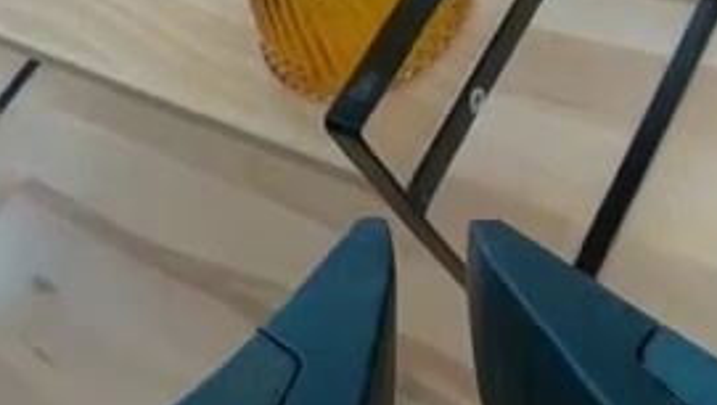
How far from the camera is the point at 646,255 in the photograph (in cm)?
34.2

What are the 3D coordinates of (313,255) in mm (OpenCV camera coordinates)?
(-21, 24, 406)

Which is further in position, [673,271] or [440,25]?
[673,271]

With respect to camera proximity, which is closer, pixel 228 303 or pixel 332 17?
pixel 332 17

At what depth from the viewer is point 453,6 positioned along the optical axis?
0.759ft

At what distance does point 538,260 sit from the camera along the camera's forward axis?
3.66 inches

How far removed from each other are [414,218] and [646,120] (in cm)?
17.9

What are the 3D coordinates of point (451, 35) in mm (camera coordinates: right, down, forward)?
(26, -46, 234)

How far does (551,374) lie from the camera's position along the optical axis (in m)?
0.078

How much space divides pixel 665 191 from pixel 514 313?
0.938 feet

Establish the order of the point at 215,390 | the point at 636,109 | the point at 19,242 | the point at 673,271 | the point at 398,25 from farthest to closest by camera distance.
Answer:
the point at 19,242 > the point at 636,109 > the point at 673,271 > the point at 398,25 > the point at 215,390

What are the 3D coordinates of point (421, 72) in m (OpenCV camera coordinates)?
(0.018, -0.036, 0.234)

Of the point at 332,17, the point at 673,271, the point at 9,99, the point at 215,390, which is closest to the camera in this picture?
the point at 215,390

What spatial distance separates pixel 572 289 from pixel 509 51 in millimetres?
166

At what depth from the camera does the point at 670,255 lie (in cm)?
33.8

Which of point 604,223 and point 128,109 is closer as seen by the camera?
point 604,223

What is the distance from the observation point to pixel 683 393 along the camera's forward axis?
66 millimetres

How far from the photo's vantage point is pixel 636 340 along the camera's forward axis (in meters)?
0.075

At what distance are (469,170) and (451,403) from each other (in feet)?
0.343

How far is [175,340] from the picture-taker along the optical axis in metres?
0.415

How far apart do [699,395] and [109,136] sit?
47.4cm

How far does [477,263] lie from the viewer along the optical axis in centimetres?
10.0

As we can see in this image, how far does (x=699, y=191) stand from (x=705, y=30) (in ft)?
0.264
